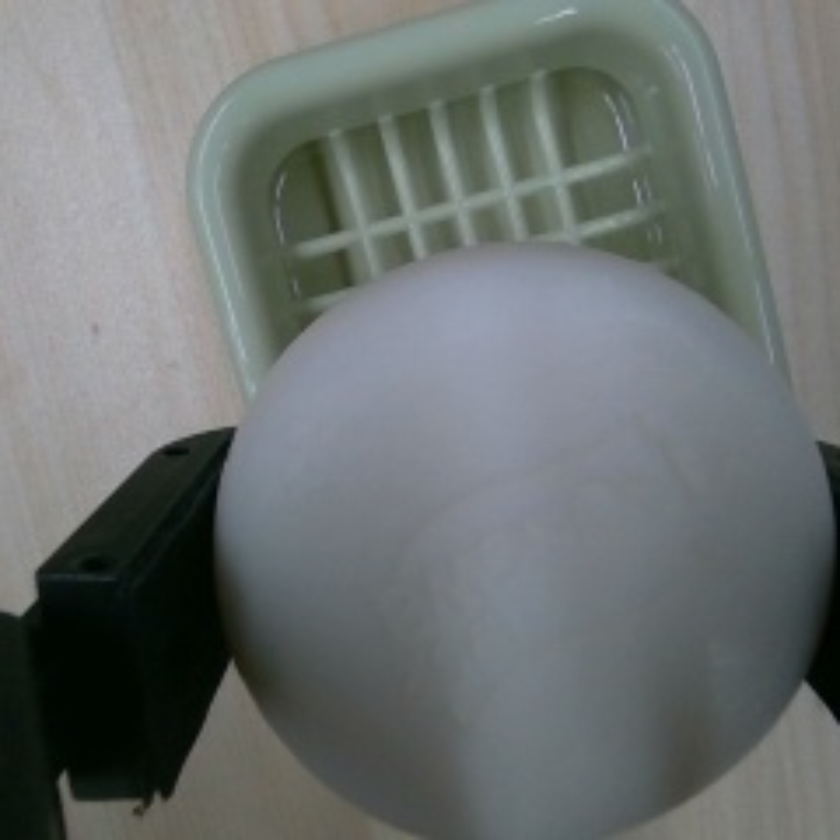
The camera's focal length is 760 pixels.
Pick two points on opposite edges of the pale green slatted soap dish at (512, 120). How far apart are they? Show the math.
Real size: about 8.4 cm
Edge pixels: (194, 206), (743, 180)
Size in the image = sqrt((743 - 194)^2 + (206 - 180)^2) = 550 px
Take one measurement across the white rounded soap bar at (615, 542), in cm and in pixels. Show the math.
Real size: about 5.8 cm
Edge pixels: (218, 542), (831, 542)
Size in the image = 831 - 218 = 613 px
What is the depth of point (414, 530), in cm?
6.5
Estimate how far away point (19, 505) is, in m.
0.157
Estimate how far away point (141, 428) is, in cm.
15.5
